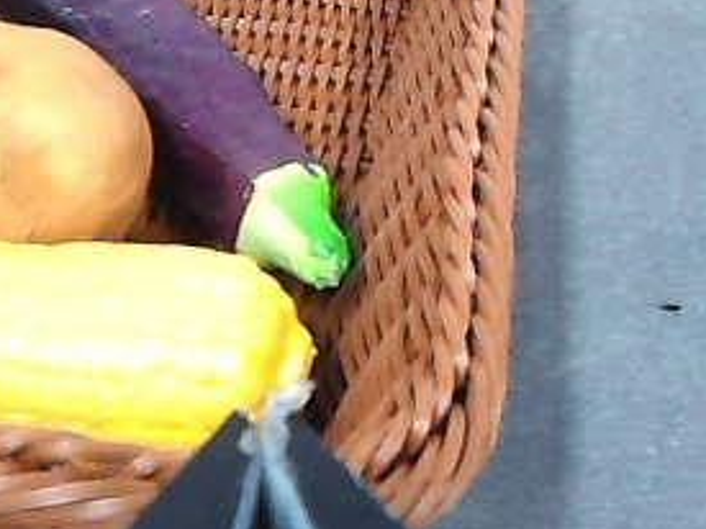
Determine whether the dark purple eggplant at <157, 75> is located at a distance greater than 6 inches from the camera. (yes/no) Yes.
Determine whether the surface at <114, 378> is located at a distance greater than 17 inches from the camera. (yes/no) No.
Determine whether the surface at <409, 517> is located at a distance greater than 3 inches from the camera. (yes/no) Yes.
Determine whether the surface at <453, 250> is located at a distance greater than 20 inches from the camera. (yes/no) No.
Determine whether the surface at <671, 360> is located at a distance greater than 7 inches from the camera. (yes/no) Yes.
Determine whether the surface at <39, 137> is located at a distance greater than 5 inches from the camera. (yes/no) Yes.
